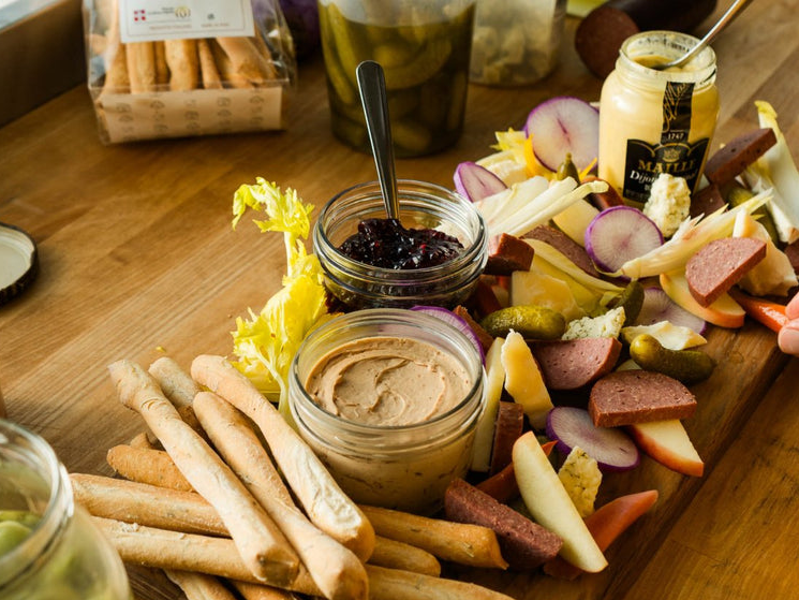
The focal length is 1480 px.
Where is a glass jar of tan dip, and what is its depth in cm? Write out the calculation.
Pixel: (389, 405)
Endpoints: (349, 315), (434, 508)
Span in the image = sqrt((434 - 349)**2 + (508 - 315)**2) = 211 px
Actual span ~ 8.7 cm
Depth = focal length * actual span / span in the image = 1480 * 8.7 / 211 = 61.0 cm
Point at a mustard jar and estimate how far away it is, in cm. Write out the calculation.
Pixel: (656, 113)
Endpoints: (633, 202), (678, 33)
Span in the image = sqrt((678 - 633)**2 + (202 - 33)**2) = 175 px
Actual span ~ 9.3 cm
Depth = focal length * actual span / span in the image = 1480 * 9.3 / 175 = 78.7 cm
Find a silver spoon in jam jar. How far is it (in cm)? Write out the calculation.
Pixel: (379, 130)
Endpoints: (367, 60), (393, 220)
Span in the image = sqrt((393 - 367)**2 + (220 - 60)**2) = 162 px
Actual span ~ 7.9 cm
Depth = focal length * actual span / span in the image = 1480 * 7.9 / 162 = 72.2 cm
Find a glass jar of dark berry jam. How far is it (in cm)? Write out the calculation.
Pixel: (401, 250)
Endpoints: (313, 245), (486, 250)
Span in the image = sqrt((486 - 313)**2 + (250 - 245)**2) = 173 px
Actual span ~ 8.0 cm
Depth = focal length * actual span / span in the image = 1480 * 8.0 / 173 = 68.4 cm
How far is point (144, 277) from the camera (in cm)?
77.9
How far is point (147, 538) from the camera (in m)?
0.58
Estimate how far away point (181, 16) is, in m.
0.82
